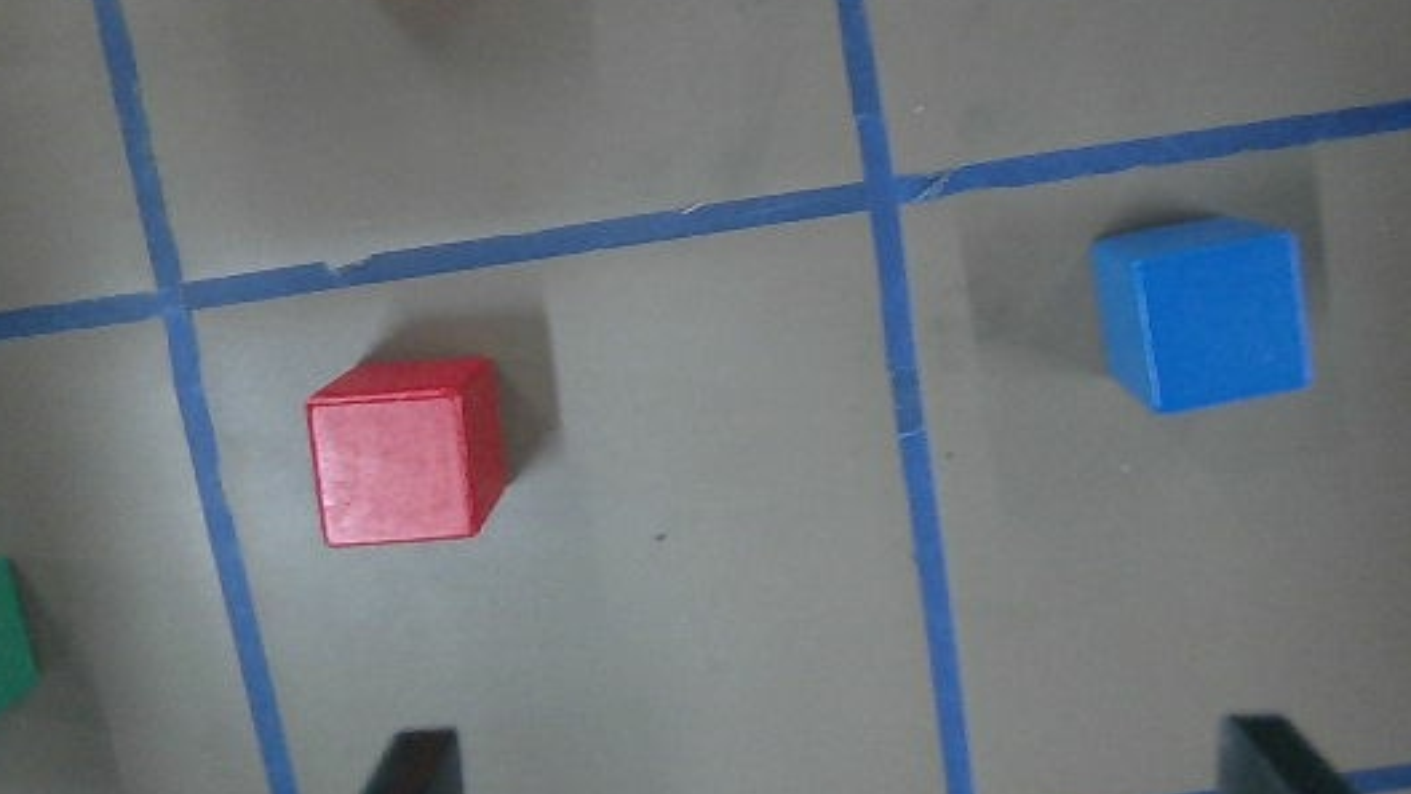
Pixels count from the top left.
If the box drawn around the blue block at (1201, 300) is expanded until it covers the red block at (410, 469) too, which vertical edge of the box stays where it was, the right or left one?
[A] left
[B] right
[B]
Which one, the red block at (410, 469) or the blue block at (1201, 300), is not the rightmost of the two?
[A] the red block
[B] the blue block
[A]
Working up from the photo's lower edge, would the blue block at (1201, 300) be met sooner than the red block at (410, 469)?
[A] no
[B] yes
[A]
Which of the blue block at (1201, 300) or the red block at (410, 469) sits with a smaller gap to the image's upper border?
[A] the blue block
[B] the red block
[A]
